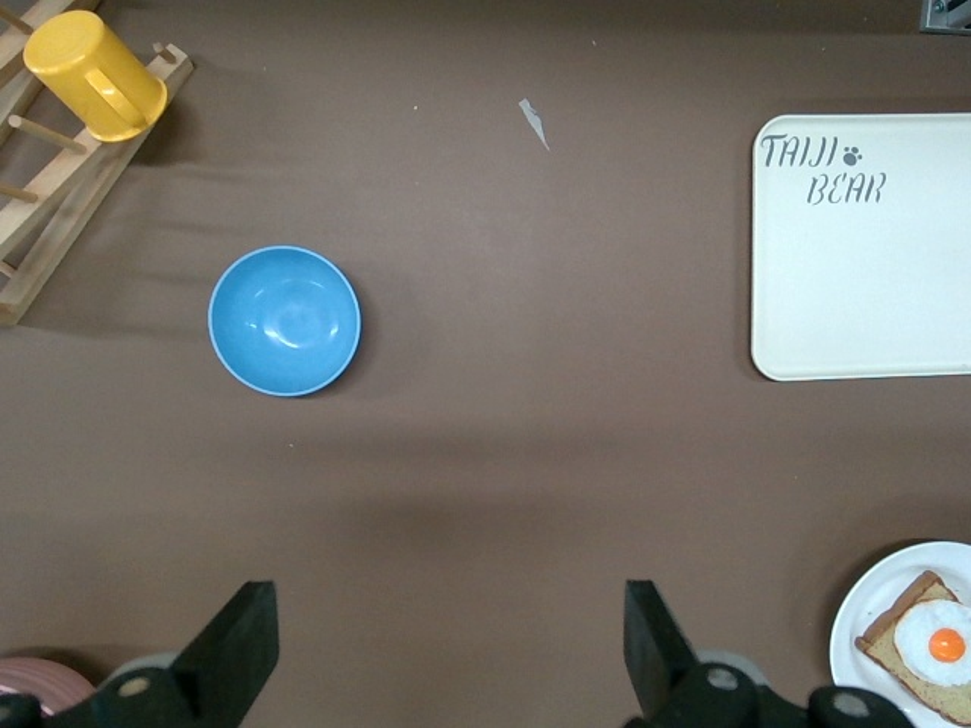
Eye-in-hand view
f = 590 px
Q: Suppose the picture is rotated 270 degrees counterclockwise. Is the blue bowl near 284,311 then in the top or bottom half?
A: top
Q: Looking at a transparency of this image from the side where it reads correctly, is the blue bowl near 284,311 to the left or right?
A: left
